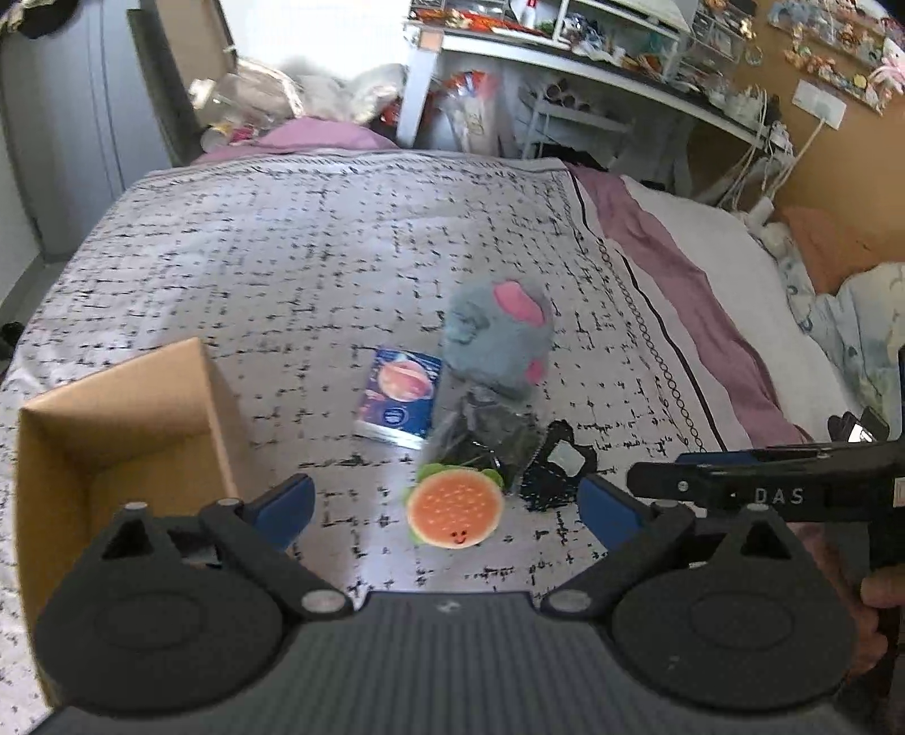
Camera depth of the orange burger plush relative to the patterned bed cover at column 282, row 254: closer.
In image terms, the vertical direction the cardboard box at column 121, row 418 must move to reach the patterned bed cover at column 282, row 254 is up.
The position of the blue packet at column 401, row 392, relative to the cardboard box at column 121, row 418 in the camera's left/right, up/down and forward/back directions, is 190 millimeters right, 17 millimeters up and 76 millimeters forward.
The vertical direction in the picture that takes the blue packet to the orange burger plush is down.
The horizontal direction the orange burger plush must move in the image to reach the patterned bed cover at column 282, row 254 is left.
